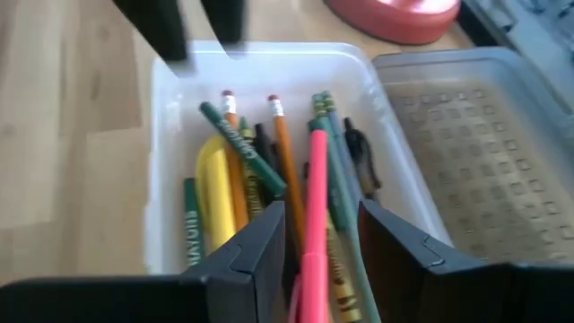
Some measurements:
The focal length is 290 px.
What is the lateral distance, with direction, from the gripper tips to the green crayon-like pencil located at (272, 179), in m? left: 0.021 m
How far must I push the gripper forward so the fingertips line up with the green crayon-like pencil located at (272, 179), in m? 0.051 m
